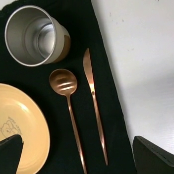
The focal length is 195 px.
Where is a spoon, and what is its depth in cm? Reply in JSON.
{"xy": [63, 82], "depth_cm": 33.7}
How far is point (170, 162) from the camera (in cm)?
9.2
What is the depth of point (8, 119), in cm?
39.3
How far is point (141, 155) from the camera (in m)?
0.128
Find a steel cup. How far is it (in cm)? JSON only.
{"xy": [34, 36], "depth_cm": 32.5}
